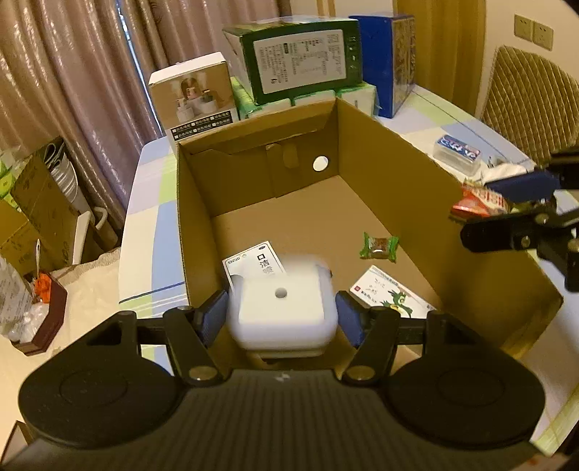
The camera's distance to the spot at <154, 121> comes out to 1.256 m.
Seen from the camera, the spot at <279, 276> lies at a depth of 0.145 m.
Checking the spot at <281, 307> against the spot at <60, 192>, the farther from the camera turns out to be the spot at <60, 192>.
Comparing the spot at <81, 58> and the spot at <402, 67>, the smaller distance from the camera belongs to the spot at <402, 67>.
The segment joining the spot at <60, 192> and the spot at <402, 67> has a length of 1.394 m.
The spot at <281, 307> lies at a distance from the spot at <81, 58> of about 1.520 m.
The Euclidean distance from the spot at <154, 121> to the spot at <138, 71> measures 0.306 m.
